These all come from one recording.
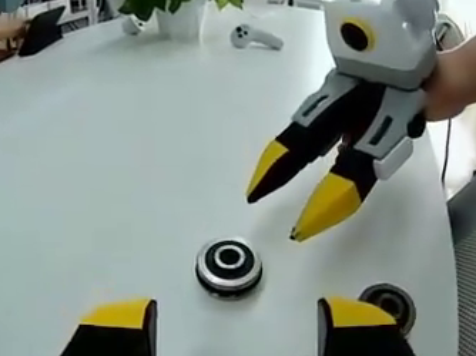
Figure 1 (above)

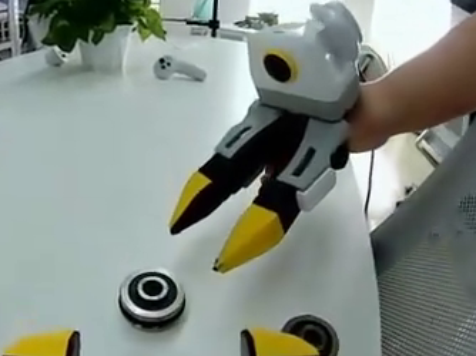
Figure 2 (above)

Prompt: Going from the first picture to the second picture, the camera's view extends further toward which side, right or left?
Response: right

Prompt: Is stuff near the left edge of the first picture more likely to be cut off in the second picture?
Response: yes

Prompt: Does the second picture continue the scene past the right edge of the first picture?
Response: yes

